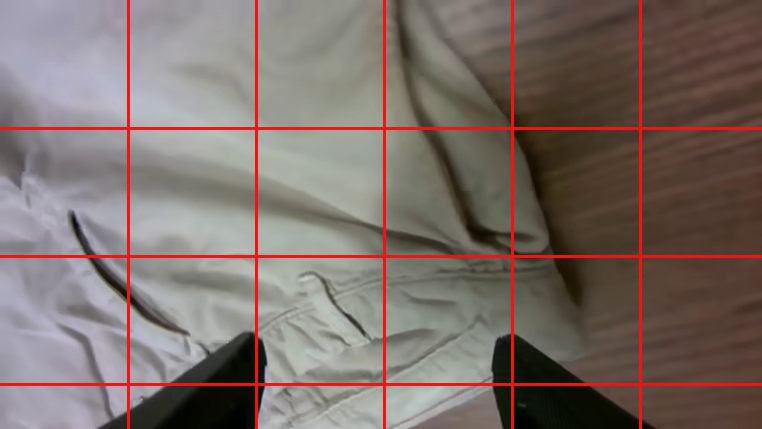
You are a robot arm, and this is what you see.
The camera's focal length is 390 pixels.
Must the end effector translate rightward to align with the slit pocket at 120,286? No
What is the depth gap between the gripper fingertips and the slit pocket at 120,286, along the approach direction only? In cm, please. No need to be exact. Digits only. 13
